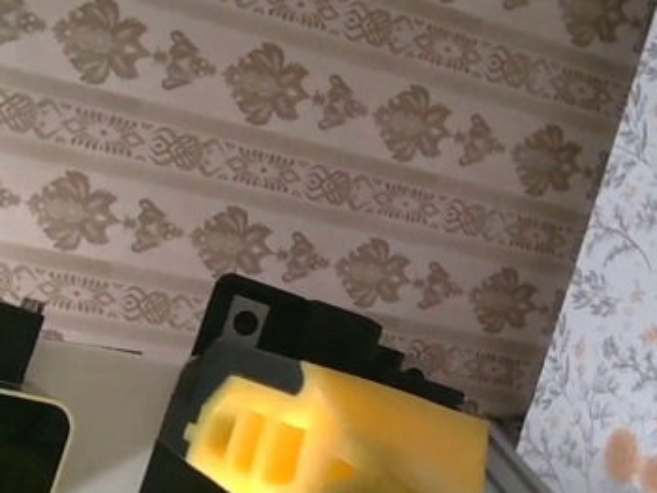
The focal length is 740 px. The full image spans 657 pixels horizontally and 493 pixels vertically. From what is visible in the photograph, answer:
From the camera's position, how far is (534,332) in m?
0.734

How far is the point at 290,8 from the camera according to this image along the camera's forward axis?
2.088ft

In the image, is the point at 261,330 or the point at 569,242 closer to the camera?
the point at 261,330

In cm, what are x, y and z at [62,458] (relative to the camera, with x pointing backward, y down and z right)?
(-15.5, 4.5, -5.7)

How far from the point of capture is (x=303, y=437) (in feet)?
0.385

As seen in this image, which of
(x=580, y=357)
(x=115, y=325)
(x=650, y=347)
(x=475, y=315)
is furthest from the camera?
(x=475, y=315)

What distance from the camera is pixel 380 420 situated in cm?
11.1

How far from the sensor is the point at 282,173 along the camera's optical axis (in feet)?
2.172

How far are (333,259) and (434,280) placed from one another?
0.335 ft

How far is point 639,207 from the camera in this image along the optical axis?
0.573 meters

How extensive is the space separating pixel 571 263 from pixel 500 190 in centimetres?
10.9

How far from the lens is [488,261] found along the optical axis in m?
0.711

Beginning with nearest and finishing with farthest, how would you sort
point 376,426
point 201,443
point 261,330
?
point 376,426 < point 201,443 < point 261,330

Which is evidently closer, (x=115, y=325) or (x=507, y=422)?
(x=115, y=325)

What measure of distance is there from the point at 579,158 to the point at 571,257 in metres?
0.098

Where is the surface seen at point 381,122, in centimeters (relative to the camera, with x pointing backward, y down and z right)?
(-66.9, -11.0, 4.9)

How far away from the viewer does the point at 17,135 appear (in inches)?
24.34

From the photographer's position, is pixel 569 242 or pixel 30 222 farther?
pixel 569 242

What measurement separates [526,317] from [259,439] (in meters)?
0.640

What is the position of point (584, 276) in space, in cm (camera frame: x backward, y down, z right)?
(-62.5, 2.6, 22.2)

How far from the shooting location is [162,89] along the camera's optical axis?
0.631 m

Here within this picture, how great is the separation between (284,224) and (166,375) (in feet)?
1.605

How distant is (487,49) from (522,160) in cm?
10.7
